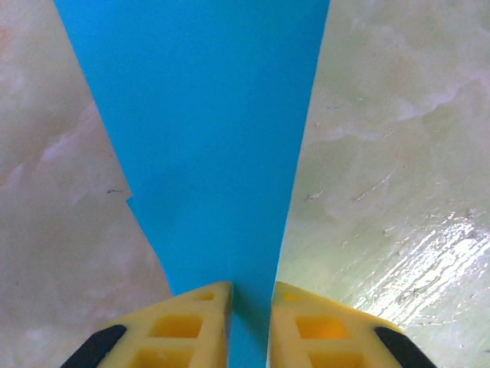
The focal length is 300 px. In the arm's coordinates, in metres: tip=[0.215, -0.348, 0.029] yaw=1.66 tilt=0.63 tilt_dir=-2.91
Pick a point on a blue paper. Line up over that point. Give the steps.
Blue paper: at (201, 84)
Spot straight below the gripper: (250, 273)
Gap right in the picture ~ -0.019 m
Gap up in the picture ~ 0.068 m
Picture right, in the arm's axes = (cos(yaw), sin(yaw)) = (cos(1.66), sin(1.66)) = (-0.089, 0.996)
Picture up, in the arm's axes = (-sin(yaw), cos(yaw)) = (-0.996, -0.089)
Move = gap right * picture right + gap up * picture up = -0.019 * (-0.089, 0.996) + 0.068 * (-0.996, -0.089) = (-0.066, -0.025) m
Target = tip + move = (0.215, -0.348) + (-0.066, -0.025) = (0.149, -0.373) m
Distance to move = sqrt((-0.066)**2 + (-0.025)**2) = 0.071 m
Already lined up (within 0.02 m)? 0.071 >= 0.02, so no
